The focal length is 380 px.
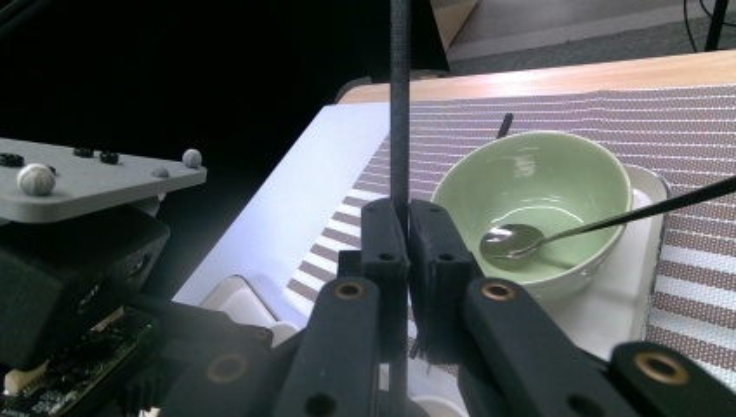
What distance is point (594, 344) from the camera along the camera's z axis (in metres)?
0.23

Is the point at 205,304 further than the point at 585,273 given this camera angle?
Yes

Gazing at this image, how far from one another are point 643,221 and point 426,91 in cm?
32.1

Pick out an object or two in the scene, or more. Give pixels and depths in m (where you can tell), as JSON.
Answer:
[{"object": "metal spoon", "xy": [521, 238], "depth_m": 0.260}, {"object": "shallow white tray", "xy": [648, 235], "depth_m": 0.247}, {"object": "thin black chopstick-like rod", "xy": [400, 96]}, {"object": "pale green ceramic bowl", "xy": [537, 186], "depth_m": 0.280}]

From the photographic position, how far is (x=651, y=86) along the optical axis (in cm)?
33.4

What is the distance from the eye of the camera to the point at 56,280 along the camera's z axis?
92 mm

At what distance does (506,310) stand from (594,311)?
0.21m

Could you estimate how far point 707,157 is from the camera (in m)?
0.26

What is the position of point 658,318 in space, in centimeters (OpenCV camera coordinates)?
(17.1, 6.6, 22.0)

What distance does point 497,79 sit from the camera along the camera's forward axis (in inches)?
17.92

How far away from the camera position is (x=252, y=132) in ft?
3.61

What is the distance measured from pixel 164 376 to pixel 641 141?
1.145 feet

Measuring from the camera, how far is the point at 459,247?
0.08 metres

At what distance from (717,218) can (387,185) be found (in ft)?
0.89

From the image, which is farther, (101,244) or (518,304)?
(101,244)

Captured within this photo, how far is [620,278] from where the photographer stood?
0.24 meters

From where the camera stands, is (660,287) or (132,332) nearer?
(132,332)

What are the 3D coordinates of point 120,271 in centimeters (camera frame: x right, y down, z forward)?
(-7.4, 1.9, 11.3)
